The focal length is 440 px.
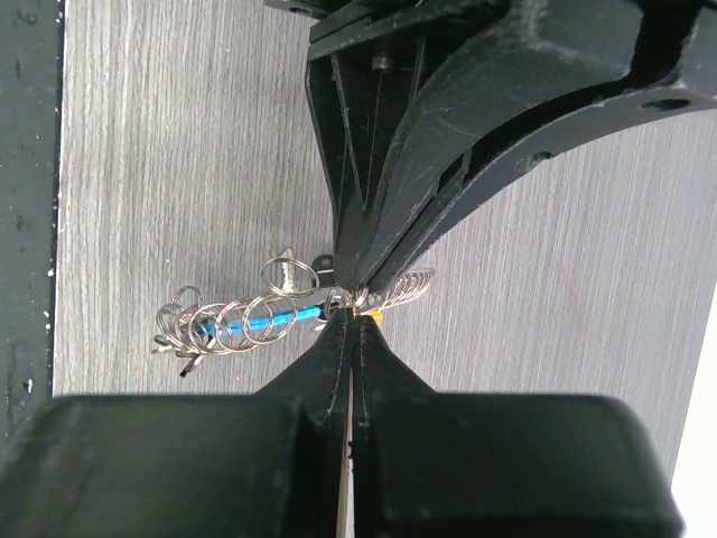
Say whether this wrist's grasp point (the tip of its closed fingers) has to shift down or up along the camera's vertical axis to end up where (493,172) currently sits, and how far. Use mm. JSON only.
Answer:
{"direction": "up", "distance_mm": 43}

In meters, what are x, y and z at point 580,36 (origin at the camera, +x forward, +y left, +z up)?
(0.063, -0.032, 0.034)

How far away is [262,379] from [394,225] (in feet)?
0.710

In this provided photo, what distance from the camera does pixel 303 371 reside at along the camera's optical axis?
91 mm

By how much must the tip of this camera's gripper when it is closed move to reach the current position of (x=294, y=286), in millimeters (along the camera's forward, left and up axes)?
(149, 42, 6)

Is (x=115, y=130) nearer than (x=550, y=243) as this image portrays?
Yes

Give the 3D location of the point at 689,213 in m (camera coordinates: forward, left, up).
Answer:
(0.496, -0.376, 0.063)

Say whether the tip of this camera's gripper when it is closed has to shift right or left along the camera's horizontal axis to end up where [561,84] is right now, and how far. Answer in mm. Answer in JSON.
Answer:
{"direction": "right", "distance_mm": 37}

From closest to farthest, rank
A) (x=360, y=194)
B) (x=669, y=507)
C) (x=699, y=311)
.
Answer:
(x=669, y=507) → (x=360, y=194) → (x=699, y=311)

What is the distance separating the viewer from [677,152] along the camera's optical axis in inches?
18.39

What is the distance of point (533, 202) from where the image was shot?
15.38 inches

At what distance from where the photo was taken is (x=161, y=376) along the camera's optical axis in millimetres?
279

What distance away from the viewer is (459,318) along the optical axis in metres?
0.376

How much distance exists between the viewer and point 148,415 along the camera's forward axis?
33mm

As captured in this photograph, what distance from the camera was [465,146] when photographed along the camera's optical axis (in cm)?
10.0

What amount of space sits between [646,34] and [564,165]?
35.7cm

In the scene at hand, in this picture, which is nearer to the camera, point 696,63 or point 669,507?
point 669,507

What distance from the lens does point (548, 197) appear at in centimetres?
39.7

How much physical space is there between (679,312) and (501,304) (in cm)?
28.5

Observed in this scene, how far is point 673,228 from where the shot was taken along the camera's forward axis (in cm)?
48.7

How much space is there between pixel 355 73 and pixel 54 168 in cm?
20.0

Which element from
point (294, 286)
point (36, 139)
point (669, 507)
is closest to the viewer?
point (669, 507)

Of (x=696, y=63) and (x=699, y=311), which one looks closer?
(x=696, y=63)

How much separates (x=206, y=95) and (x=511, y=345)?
12.84 inches

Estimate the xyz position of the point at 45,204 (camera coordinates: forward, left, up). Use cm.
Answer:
(23.7, 17.2, 3.5)

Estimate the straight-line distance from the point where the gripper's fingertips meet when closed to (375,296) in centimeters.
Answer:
2.3

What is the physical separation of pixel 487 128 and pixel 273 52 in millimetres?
227
